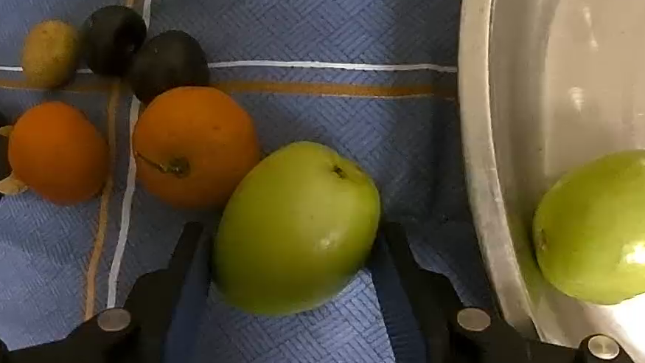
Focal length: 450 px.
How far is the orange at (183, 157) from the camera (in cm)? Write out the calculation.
Physical size ≈ 3.4 cm
Edges: (154, 194), (231, 97)
Size in pixels = sqrt((231 - 154)^2 + (194 - 97)^2) = 124 px
Distance = focal length * physical size / size in pixels = 450 * 3.4 / 124 = 12.3 cm
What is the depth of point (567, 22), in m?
0.120
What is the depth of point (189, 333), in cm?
8.4
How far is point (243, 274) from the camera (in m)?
0.105
